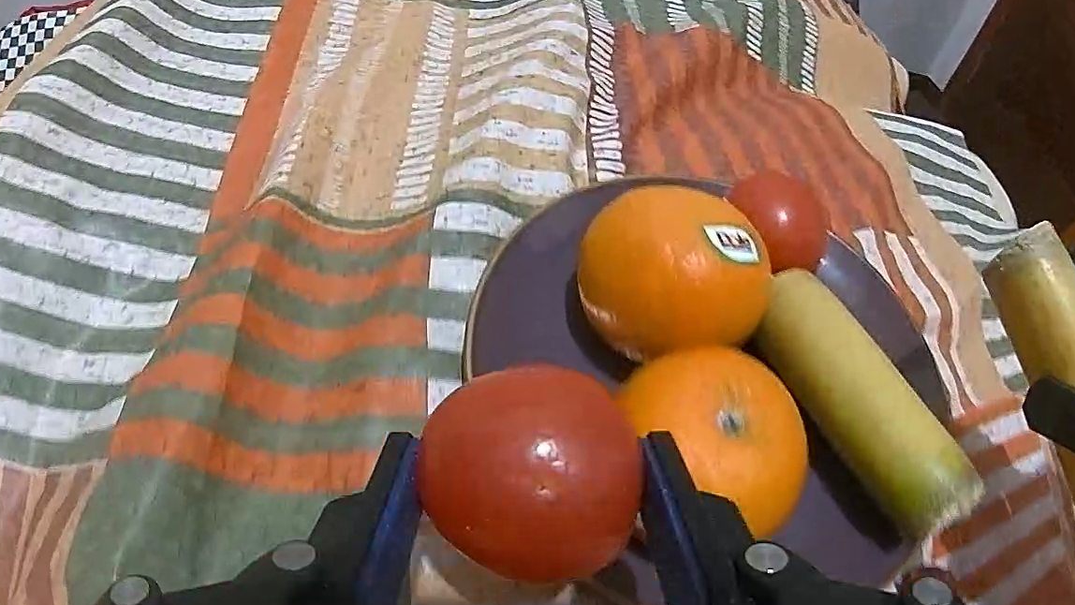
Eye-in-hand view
- Which of the small orange at (x=674, y=269) or the red tomato at (x=529, y=459) would a ball rolled straight from the camera at constant speed take longer to hit, if aimed at each in turn?
A) the small orange B) the red tomato
- A) the small orange
- Which of the small orange at (x=674, y=269) or the red tomato at (x=529, y=459) leaves more empty space between itself and the top of the image?
A) the small orange B) the red tomato
- B) the red tomato
